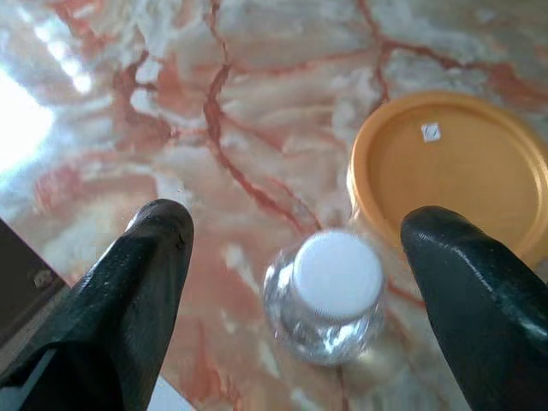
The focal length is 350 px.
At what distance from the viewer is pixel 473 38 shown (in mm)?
323

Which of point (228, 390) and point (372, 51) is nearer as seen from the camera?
point (228, 390)

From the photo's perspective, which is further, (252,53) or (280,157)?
(252,53)

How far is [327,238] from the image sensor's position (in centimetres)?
10.4

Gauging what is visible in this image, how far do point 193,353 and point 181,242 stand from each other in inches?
5.87

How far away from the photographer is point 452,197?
206mm

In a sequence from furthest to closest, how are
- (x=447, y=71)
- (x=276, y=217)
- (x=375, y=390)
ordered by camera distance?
(x=447, y=71) → (x=276, y=217) → (x=375, y=390)

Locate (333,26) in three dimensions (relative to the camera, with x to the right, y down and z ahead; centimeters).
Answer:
(5.7, -16.8, 33.4)

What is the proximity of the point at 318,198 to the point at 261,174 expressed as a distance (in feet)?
0.156

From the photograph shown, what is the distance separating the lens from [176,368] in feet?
0.687

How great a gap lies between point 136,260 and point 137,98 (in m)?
0.274

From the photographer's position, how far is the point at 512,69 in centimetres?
30.6

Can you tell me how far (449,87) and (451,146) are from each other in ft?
0.359

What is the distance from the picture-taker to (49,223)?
0.256m

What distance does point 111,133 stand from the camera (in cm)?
29.0

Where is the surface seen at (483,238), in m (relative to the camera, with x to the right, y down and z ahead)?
(0.044, 0.008, 0.073)

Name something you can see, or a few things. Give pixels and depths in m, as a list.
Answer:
- bottle (324, 294): 0.097 m
- yellow bowl (454, 167): 0.213 m

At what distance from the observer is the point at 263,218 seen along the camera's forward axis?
251mm
